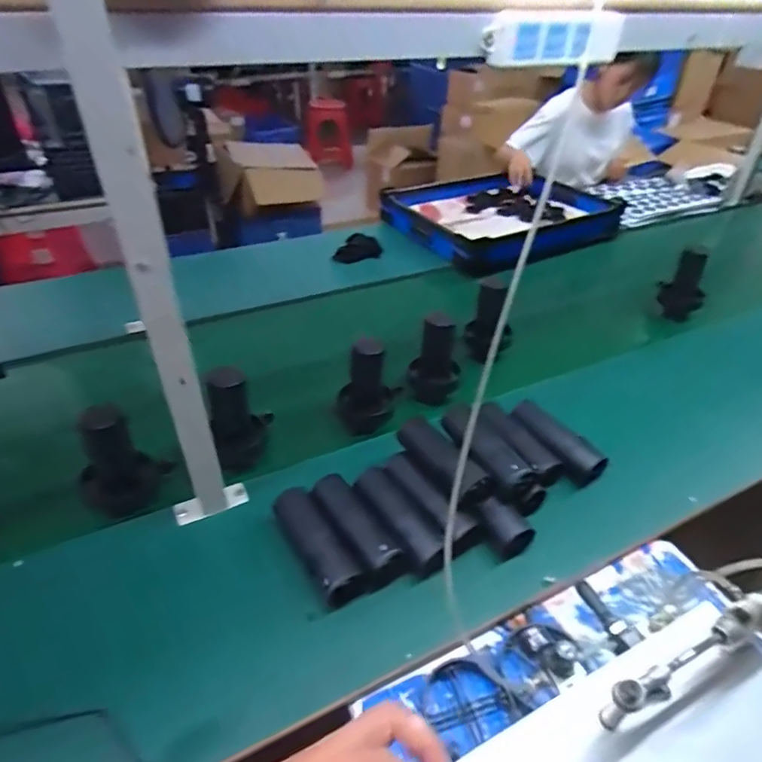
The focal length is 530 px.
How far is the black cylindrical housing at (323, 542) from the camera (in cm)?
69.5
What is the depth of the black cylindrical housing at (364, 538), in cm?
71.5
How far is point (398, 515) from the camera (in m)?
0.700
